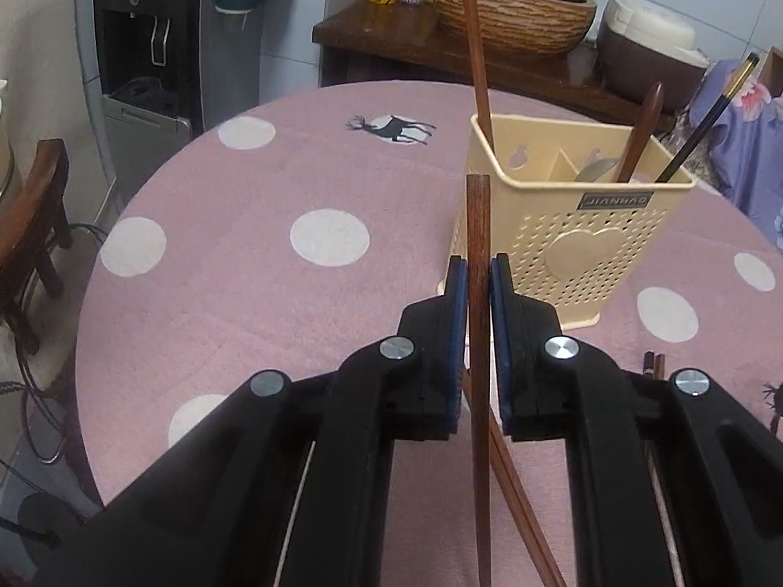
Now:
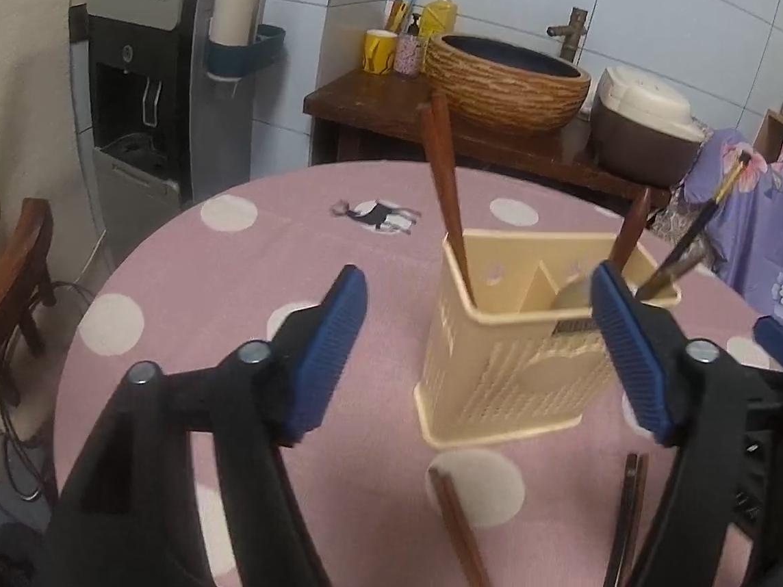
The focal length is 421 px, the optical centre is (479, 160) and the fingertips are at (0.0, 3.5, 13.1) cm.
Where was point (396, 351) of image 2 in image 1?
[419, 251]
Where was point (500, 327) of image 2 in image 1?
[533, 191]
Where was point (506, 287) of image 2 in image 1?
[532, 168]
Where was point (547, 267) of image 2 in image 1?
[568, 154]
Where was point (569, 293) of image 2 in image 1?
[591, 171]
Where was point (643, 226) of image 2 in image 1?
[652, 133]
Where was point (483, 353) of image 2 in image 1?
[514, 223]
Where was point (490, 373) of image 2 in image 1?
[520, 247]
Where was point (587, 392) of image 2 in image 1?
[607, 283]
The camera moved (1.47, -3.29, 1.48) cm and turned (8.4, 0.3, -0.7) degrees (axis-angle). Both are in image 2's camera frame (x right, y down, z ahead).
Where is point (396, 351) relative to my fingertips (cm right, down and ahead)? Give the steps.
Same point in image 1: (419, 251)
Lens distortion: too large to triangulate
Depth ≈ 32.6 cm
Right of the camera ≈ -7.0 cm
Down from the camera ≈ 16.2 cm
From the fingertips = (right, down, depth) − fingertips = (-7.0, 16.2, 32.6) − (0.0, 3.5, 13.1) = (-7.0, 12.7, 19.5) cm
Between the fingers? no
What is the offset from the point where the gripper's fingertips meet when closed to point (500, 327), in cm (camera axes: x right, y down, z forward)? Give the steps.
Same point in image 1: (533, 191)
Lens distortion: too large to triangulate
Depth ≈ 19.0 cm
Right of the camera ≈ 1.0 cm
Down from the camera ≈ 8.0 cm
From the fingertips = (right, down, depth) − fingertips = (1.0, 8.0, 19.0) − (0.0, 3.5, 13.1) = (1.0, 4.5, 5.9) cm
Between the fingers? no
